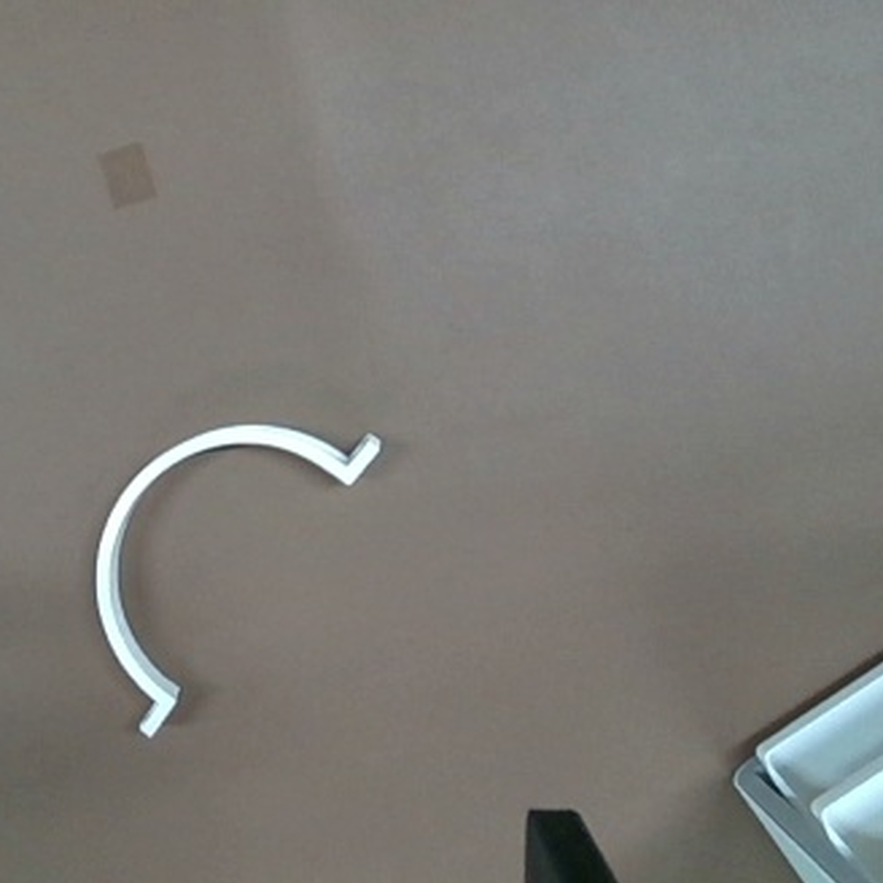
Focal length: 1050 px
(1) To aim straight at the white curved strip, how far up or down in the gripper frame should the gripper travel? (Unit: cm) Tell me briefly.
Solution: 3.1 cm up in the wrist view.
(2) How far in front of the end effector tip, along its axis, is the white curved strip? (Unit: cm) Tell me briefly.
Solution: 39.2 cm or so.
